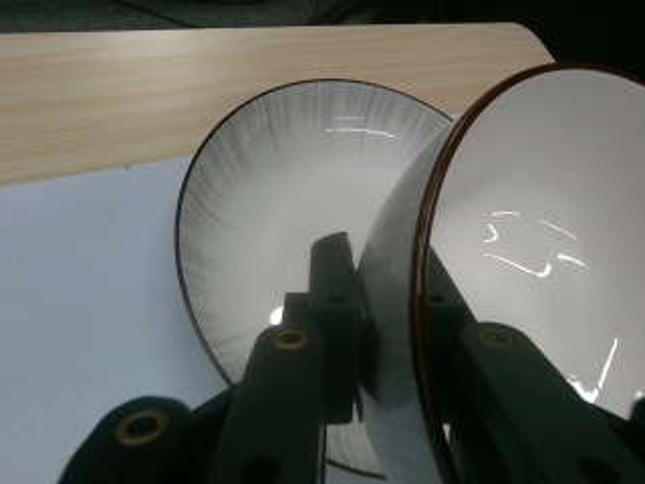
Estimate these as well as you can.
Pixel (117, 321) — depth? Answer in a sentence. The estimated depth of pixel (117, 321) from the camera is 0.163 m.
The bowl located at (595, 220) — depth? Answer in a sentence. The estimated depth of the bowl located at (595, 220) from the camera is 0.115 m.
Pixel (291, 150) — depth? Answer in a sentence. The estimated depth of pixel (291, 150) from the camera is 0.210 m.
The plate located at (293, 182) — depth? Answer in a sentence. The estimated depth of the plate located at (293, 182) from the camera is 0.209 m.
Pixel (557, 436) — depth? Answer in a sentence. The estimated depth of pixel (557, 436) from the camera is 0.049 m.
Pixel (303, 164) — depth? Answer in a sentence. The estimated depth of pixel (303, 164) from the camera is 0.213 m.
